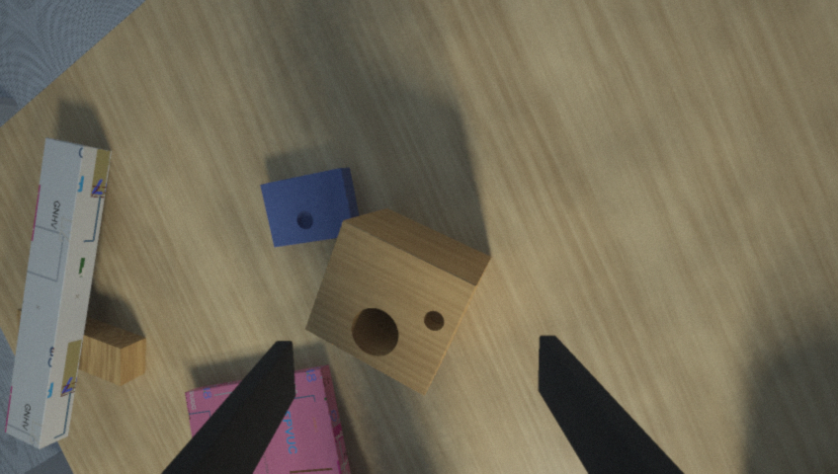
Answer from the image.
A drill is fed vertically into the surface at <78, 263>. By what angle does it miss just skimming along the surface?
Approx. 0 degrees
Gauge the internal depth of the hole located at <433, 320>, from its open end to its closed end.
Approx. 1 cm
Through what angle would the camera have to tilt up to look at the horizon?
Approx. 71 degrees
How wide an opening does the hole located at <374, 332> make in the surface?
Approx. 3 cm
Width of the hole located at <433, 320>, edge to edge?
Approx. 1 cm
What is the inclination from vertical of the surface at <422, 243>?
Approx. 0 degrees
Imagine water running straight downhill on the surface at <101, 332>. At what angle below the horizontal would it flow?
Approx. 90 degrees
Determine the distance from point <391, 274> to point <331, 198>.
Approx. 9 cm
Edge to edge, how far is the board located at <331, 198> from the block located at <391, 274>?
Approx. 1 cm
